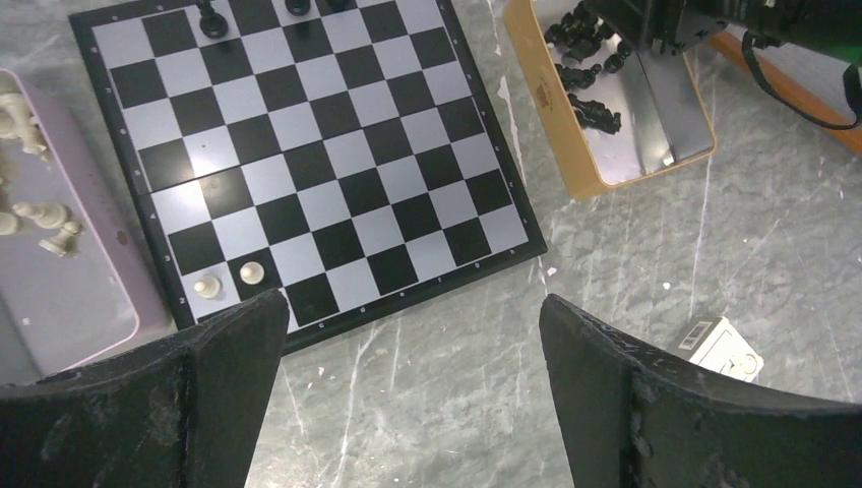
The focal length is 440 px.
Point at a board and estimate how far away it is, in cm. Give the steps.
Pixel: (306, 134)
Edges: (134, 200), (480, 78)
Size in pixels = sqrt((480 - 134)**2 + (200 - 78)**2) = 367 px
Actual size ~ 28.0 cm
Distance = focal length * actual size / size in pixels = 440 * 28.0 / 367 = 33.6 cm
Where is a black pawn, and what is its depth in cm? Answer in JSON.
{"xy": [213, 24], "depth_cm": 32.2}
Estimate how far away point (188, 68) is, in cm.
32.4
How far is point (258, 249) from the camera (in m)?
0.320
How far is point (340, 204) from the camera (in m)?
0.333
